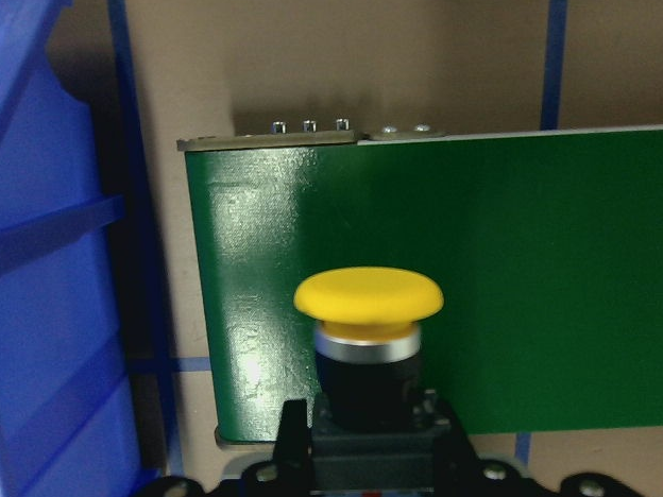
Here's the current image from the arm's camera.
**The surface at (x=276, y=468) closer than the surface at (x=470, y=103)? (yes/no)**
Yes.

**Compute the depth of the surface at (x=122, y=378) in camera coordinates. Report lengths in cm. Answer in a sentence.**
The depth at the surface at (x=122, y=378) is 33.0 cm.

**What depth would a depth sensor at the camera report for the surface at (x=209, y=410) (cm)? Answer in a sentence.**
The range from the camera to the surface at (x=209, y=410) is 35.3 cm.

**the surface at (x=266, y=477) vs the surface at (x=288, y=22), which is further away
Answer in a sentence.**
Between the surface at (x=266, y=477) and the surface at (x=288, y=22), the one lying at greater depth is the surface at (x=288, y=22).

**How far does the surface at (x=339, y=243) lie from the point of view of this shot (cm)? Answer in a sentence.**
The depth at the surface at (x=339, y=243) is 24.5 cm.

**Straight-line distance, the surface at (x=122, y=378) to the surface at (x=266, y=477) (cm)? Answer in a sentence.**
As the crow flies, the surface at (x=122, y=378) to the surface at (x=266, y=477) is 25.2 cm.

